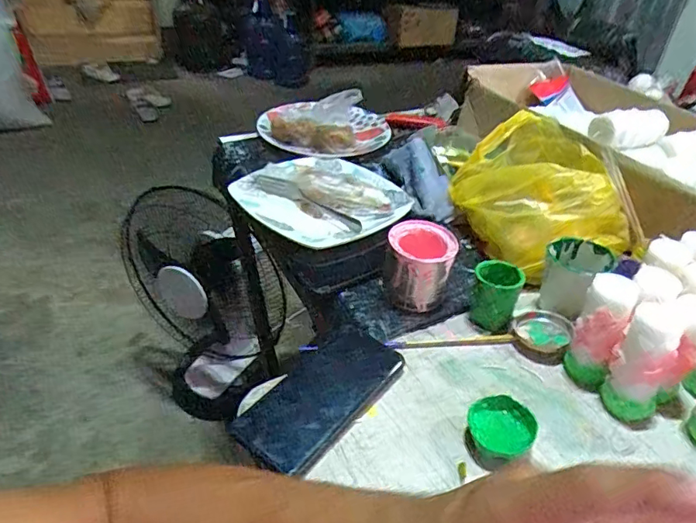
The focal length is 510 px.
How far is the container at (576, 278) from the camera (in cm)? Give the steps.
Edge pixels: (588, 240), (561, 315)
Physical size ≈ 8.8 cm
Size in pixels = √((588 - 561)² + (315 - 240)²) = 80 px
Depth = focal length · physical size / size in pixels = 510 · 8.8 / 80 = 56.1 cm
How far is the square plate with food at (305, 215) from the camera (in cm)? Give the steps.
Edge pixels: (233, 199), (413, 199)
Physical size ≈ 24.8 cm
Size in pixels = 413 - 233 = 180 px
Depth = focal length · physical size / size in pixels = 510 · 24.8 / 180 = 70.3 cm
